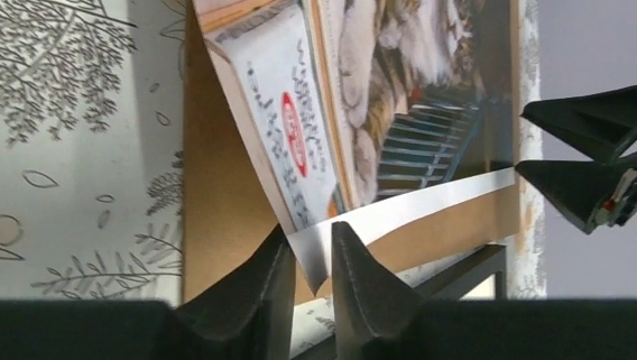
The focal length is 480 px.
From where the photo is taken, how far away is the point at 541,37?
602 mm

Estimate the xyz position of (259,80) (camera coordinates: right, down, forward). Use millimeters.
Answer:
(-20, -34, 162)

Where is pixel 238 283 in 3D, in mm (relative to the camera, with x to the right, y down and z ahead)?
(-15, 20, 93)

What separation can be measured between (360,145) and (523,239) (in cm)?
33.0

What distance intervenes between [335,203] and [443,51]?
160 mm

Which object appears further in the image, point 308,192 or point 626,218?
point 626,218

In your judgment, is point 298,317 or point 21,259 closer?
point 21,259

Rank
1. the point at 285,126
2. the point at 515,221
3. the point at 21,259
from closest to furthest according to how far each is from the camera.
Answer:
the point at 21,259
the point at 285,126
the point at 515,221

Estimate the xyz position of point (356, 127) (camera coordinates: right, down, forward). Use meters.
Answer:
(0.018, -0.025, 0.228)

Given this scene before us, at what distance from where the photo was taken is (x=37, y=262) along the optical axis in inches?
4.69

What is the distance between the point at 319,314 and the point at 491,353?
18.7cm

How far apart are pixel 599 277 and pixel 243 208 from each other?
580mm

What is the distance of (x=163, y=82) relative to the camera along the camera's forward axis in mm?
146

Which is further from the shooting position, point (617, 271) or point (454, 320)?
point (617, 271)

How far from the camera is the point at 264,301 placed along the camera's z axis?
84 mm

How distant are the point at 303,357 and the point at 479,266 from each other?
194 millimetres

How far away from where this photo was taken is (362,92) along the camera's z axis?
0.23 m

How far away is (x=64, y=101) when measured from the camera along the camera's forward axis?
123 mm

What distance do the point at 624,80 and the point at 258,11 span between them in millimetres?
549

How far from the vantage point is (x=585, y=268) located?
606 mm

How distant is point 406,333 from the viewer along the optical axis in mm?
41

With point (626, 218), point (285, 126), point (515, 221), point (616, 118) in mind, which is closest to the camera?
point (285, 126)

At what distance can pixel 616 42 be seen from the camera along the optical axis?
556mm
